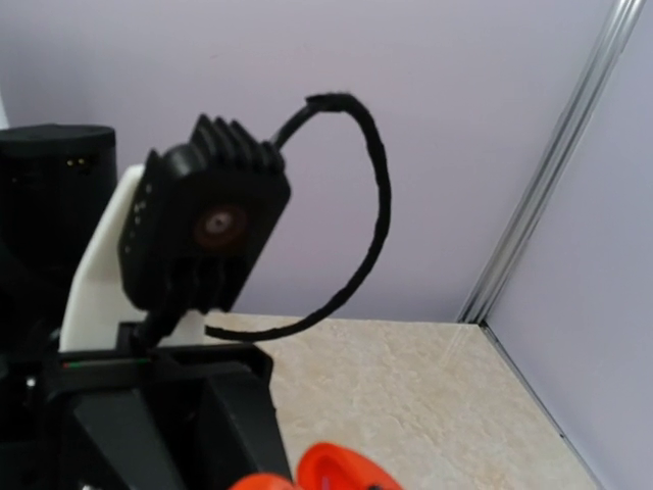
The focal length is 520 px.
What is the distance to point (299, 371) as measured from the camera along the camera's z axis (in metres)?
0.658

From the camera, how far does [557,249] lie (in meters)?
0.792

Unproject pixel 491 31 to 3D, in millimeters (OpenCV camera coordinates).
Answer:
(228, -287, 651)

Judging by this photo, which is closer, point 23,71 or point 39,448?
point 39,448

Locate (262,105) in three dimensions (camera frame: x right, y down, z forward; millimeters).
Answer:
(-71, -169, 618)

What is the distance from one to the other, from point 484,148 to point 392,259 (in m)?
0.224

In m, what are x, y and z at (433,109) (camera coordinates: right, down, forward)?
(0.153, -0.186, 0.693)

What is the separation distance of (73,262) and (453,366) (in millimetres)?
662

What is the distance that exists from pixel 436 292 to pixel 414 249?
4.62 inches

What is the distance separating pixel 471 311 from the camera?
3.061ft

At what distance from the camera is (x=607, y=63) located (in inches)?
27.85

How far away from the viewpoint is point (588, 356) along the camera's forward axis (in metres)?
0.714

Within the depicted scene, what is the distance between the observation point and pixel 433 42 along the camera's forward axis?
636 millimetres

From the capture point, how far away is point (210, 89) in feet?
1.927

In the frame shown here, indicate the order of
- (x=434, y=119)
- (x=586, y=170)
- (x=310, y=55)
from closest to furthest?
(x=310, y=55)
(x=434, y=119)
(x=586, y=170)

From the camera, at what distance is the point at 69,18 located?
494 millimetres

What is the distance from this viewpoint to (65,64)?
519mm

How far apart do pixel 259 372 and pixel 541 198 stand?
74.3 centimetres

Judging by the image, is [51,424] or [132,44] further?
[132,44]

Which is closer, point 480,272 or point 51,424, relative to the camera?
point 51,424

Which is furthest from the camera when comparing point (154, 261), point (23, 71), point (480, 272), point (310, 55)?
point (480, 272)

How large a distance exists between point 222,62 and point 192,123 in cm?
8.1

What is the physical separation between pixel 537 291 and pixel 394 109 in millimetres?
395
